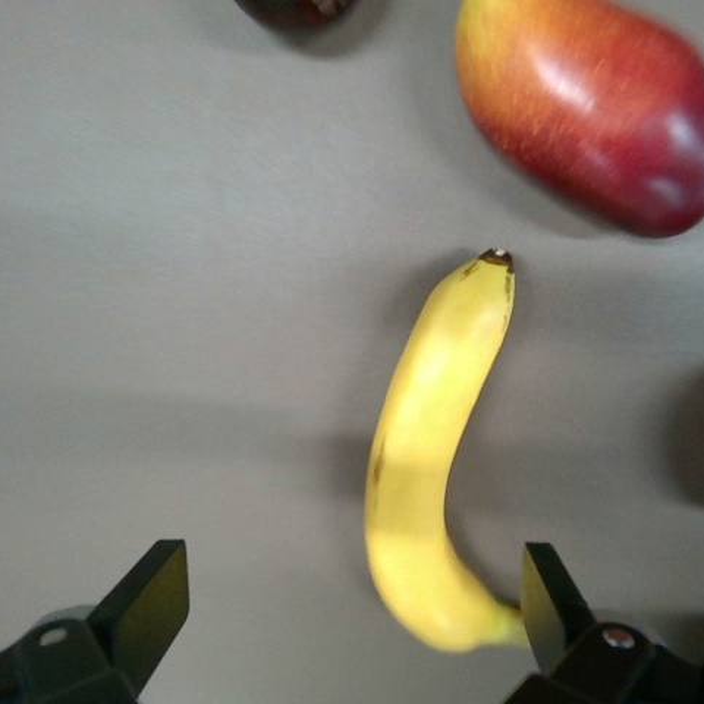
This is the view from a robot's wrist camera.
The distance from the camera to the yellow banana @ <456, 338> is 22.6cm.
